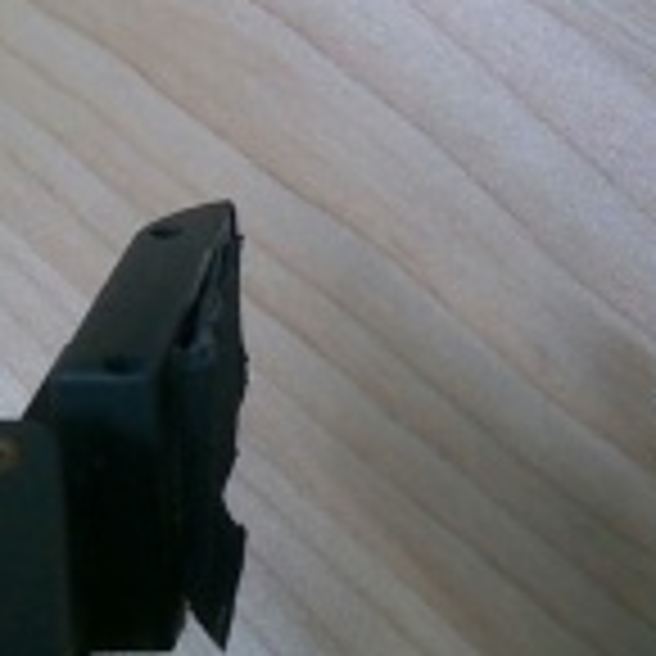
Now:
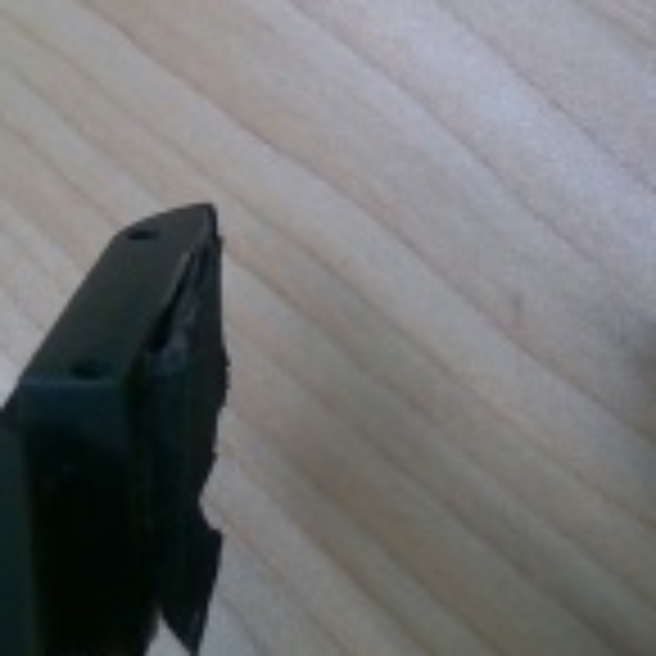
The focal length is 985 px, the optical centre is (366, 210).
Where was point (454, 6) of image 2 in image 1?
[470, 44]
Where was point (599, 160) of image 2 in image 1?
[618, 205]
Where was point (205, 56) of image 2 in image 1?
[223, 98]
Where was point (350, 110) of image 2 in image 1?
[370, 154]
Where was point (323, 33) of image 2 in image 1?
[340, 73]
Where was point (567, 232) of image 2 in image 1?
[588, 279]
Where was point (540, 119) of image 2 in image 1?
[559, 163]
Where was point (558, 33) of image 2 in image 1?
[575, 73]
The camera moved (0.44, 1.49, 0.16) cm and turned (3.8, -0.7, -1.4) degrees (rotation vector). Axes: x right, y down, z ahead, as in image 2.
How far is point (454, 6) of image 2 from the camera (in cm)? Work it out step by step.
Match in image 1: (470, 44)
Lens distortion: small
With the camera's turn undone = (470, 44) rotated by (-3.8, 0.7, 1.4) degrees = (484, 113)
Disparity in y = 113 - 6 = 107 px
Pixels from centre = 113 - 210 = -97 px
Depth = (focal length * move down - pixels from centre * move ahead) / disparity = (985 * 1.49 - (-97) * 0.16) / 107 = (1467.65 - (-15.52)) / 107 = 1483.17 / 107 = 13.9 cm
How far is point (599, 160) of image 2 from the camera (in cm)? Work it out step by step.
Match in image 1: (618, 205)
Lens distortion: small
With the camera's turn undone = (618, 205) rotated by (-3.8, 0.7, 1.4) degrees = (631, 277)
Disparity in y = 277 - 160 = 117 px
Pixels from centre = 277 - 210 = 67 px
Depth = (focal length * move down - pixels from centre * move ahead) / disparity = (985 * 1.49 - 67 * 0.16) / 117 = (1467.65 - 10.72) / 117 = 1456.93 / 117 = 12.5 cm
